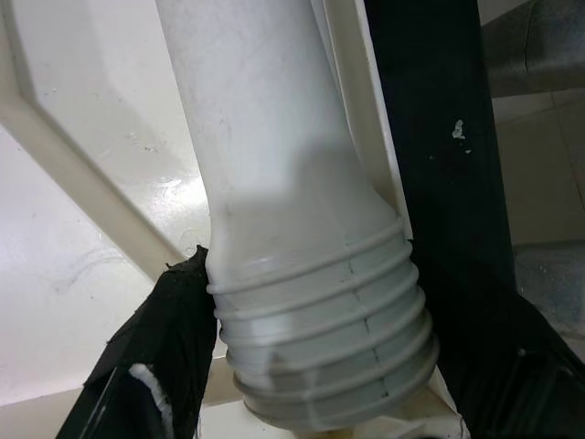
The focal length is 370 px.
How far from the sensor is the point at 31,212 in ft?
0.450

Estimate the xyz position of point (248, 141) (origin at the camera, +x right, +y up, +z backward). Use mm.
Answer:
(-10, 17, -80)

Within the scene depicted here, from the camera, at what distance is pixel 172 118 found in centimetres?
14.1

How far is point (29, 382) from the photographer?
0.484ft

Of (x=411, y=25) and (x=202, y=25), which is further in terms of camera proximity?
(x=411, y=25)

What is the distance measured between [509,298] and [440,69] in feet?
0.337

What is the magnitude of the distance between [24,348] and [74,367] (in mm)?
20

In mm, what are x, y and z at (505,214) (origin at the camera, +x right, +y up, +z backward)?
(85, 2, -149)

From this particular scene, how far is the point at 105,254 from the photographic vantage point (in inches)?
5.60

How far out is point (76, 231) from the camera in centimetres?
14.0

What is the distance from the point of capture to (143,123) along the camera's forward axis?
0.141 metres

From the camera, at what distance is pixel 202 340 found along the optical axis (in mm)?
80

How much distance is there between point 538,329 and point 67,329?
6.18 inches

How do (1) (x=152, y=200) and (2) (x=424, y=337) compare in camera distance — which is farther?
(1) (x=152, y=200)

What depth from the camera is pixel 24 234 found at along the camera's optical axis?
13.7 centimetres

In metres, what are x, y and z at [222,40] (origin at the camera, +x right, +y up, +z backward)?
(-0.016, 0.039, -0.080)

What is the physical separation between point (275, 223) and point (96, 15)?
118mm

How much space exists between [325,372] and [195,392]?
0.027 metres

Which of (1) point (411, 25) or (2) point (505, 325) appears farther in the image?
(1) point (411, 25)

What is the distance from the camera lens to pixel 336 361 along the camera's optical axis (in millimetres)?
72
